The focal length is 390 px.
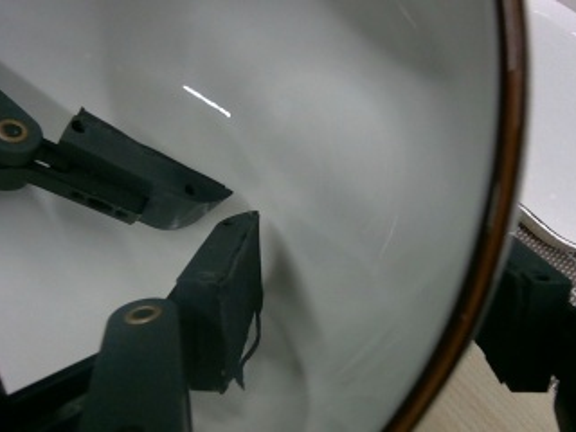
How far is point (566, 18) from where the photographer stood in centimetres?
22.0

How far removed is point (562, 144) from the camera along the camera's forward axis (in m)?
0.186

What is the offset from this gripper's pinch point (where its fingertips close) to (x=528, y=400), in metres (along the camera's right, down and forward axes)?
(0.075, 0.066, 0.033)

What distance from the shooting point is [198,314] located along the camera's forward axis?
6.6cm

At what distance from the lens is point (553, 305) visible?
0.064 metres

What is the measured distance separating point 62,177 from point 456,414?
0.504ft

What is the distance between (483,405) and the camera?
146 millimetres

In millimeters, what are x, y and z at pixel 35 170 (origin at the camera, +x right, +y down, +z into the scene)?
(-52, -10, 86)

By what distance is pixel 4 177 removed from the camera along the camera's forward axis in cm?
8.5

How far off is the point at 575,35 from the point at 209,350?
0.267 meters

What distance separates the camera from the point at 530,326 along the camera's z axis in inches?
2.59

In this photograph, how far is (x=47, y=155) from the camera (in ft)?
0.286

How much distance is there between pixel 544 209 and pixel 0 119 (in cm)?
20.1

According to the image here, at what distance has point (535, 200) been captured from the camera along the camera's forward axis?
6.92 inches

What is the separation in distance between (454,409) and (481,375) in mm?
17

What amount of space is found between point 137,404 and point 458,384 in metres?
0.141

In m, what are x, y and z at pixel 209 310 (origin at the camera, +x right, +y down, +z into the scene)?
(-0.013, 0.016, 0.066)

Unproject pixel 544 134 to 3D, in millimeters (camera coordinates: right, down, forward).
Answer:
(132, -42, 190)

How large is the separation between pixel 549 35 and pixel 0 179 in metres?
0.269
